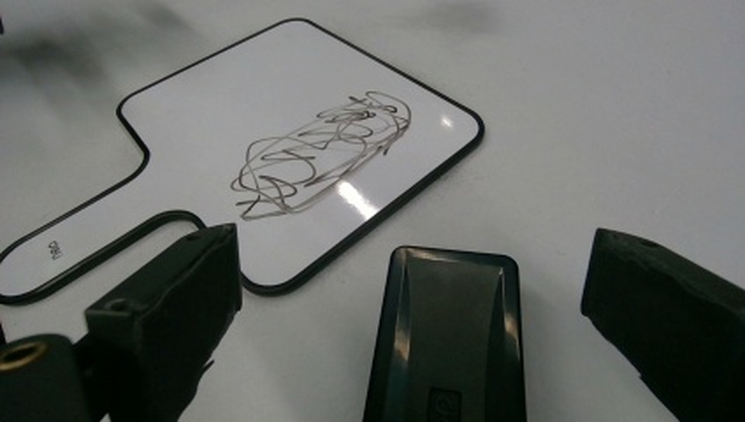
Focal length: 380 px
**Question:** Sanity check: how long is the scribble really?
**Answer:** roughly 0.108 metres

**Question:** Which one is farther, camera-wise: the black board eraser at column 445, row 373 or the scribble?
**Answer:** the scribble

**Question:** What is the depth value of the whiteboard?
**Answer:** roughly 0.229 metres

